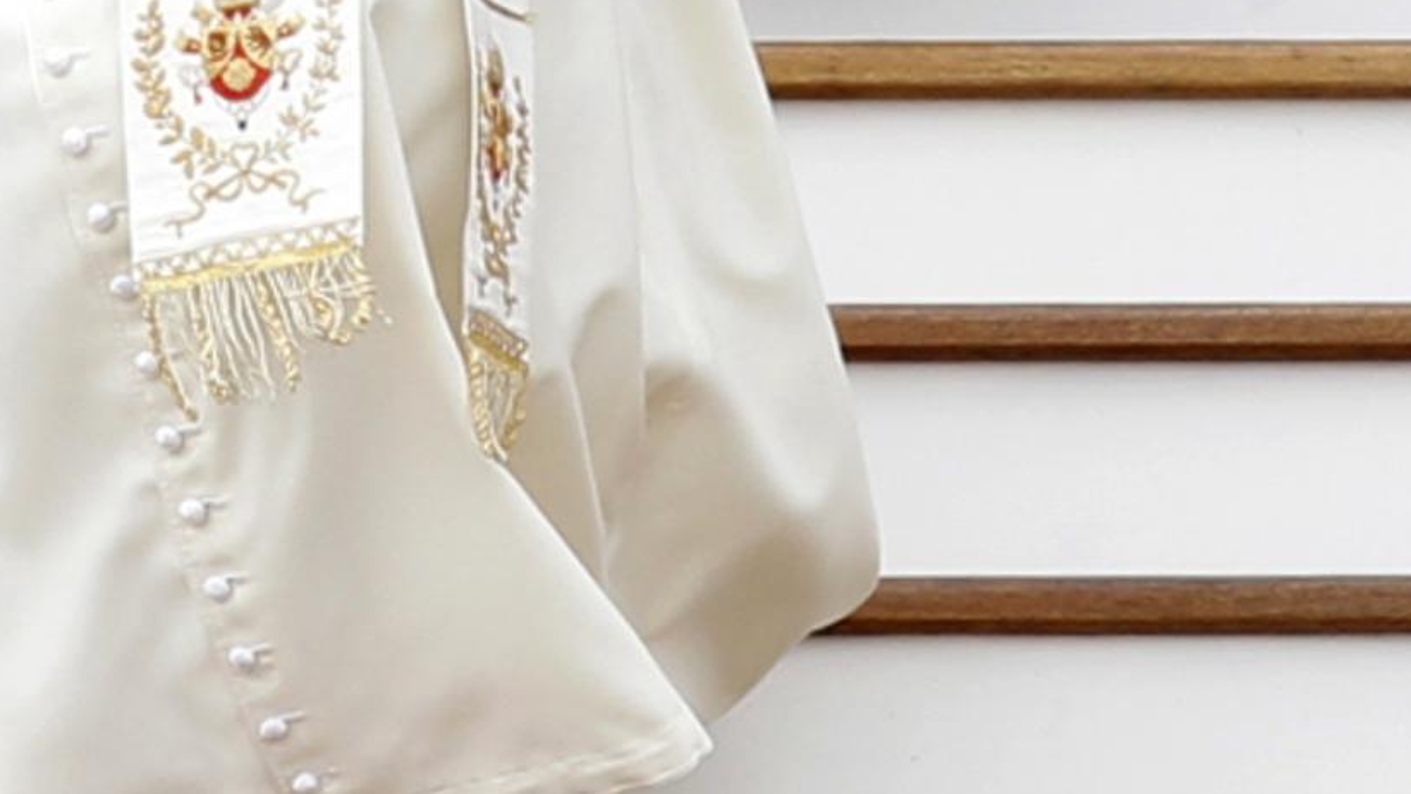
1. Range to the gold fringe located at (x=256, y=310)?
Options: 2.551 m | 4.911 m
2.551 m
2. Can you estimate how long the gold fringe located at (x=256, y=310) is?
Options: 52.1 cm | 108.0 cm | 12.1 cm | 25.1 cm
12.1 cm
